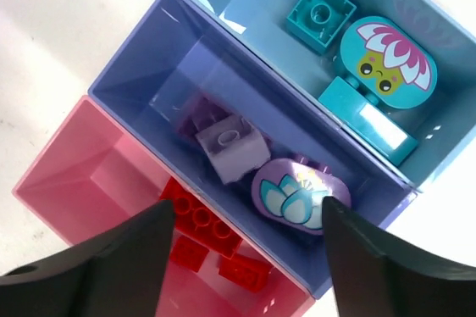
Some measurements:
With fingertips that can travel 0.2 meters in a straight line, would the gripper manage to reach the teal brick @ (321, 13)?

yes

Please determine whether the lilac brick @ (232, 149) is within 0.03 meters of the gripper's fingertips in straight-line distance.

no

